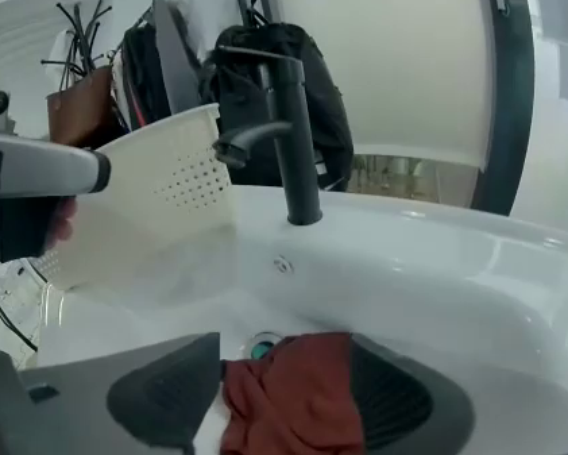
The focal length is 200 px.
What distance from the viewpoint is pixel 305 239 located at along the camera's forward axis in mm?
225

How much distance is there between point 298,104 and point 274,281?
0.21 metres

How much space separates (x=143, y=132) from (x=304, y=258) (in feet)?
0.70

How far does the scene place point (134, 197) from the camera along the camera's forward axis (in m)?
0.20

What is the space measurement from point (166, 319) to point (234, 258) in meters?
0.16

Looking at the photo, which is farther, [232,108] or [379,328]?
[232,108]

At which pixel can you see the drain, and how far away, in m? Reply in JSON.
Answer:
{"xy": [263, 347], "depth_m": 0.246}

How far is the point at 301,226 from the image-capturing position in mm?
247

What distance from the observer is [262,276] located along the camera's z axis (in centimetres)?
27.2

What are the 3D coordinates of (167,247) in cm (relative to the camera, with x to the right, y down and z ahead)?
(-15.6, 2.6, 25.1)

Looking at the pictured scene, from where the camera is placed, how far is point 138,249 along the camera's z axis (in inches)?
9.15

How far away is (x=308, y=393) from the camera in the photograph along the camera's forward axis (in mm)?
161

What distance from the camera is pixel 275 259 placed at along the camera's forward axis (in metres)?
0.25

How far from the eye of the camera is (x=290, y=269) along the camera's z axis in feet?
0.78

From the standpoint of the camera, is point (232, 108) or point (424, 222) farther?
point (232, 108)

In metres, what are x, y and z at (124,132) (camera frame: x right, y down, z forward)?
(-0.645, -0.393, 0.669)

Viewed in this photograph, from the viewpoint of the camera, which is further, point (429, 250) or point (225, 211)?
point (225, 211)

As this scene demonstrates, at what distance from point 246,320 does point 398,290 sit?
0.22m
